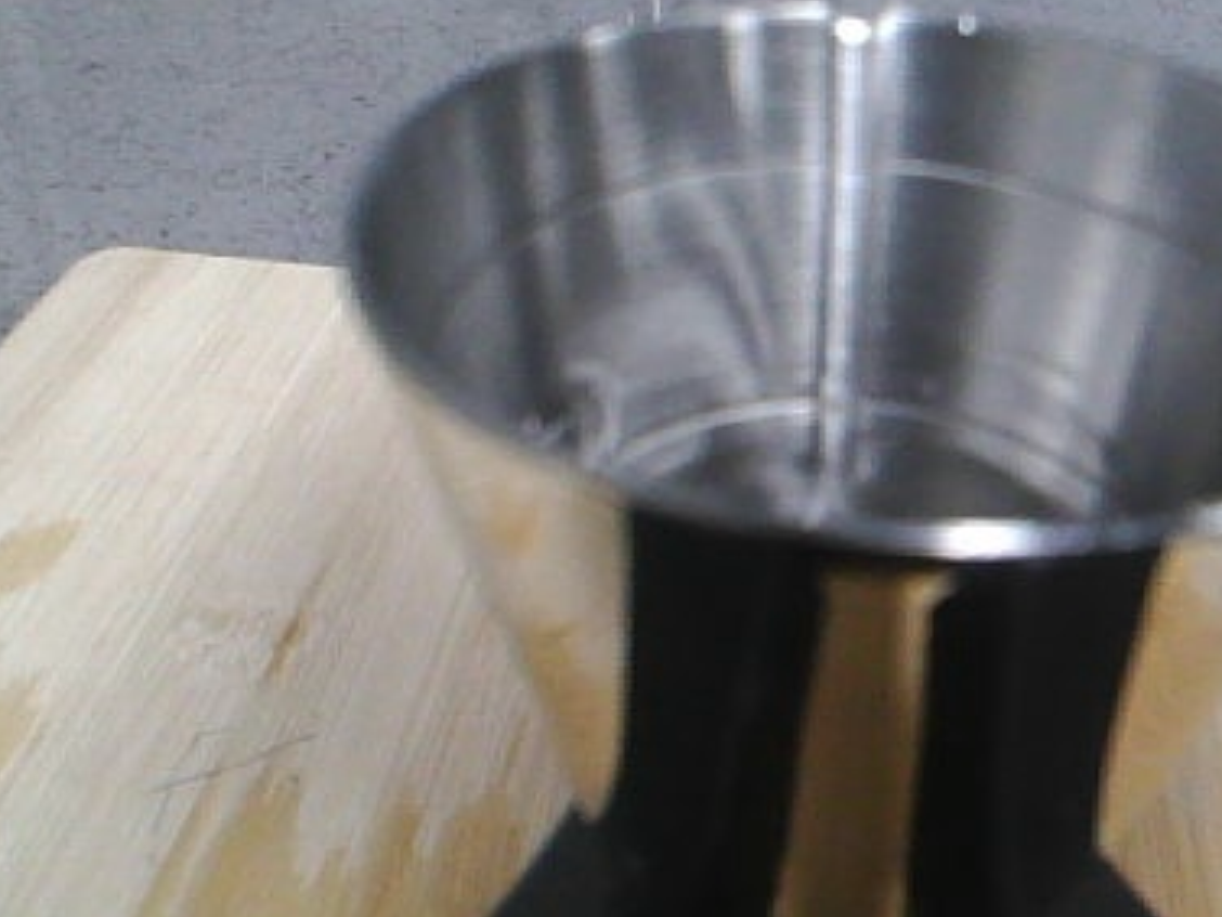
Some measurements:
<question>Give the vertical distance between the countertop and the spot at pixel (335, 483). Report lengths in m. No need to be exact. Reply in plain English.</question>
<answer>Measured up from the countertop, the spot at pixel (335, 483) is at 0.02m.</answer>
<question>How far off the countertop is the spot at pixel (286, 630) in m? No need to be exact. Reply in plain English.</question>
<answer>Relative to the countertop, the height of the spot at pixel (286, 630) is 0.02m.</answer>
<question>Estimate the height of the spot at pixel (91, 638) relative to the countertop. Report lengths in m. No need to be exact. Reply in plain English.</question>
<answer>The spot at pixel (91, 638) is 0.02m above the countertop.</answer>
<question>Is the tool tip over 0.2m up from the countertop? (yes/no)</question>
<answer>No.</answer>
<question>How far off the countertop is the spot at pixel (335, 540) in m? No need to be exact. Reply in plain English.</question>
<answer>Relative to the countertop, the height of the spot at pixel (335, 540) is 0.02m.</answer>
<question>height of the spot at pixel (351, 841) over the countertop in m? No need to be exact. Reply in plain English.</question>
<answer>Measured up from the countertop, the spot at pixel (351, 841) is at 0.02m.</answer>
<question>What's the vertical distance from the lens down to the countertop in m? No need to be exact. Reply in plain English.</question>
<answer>The lens's height over the countertop is 0.18m.</answer>
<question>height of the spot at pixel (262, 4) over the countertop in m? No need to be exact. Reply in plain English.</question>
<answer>Measured up from the countertop, the spot at pixel (262, 4) is at 0.00m.</answer>
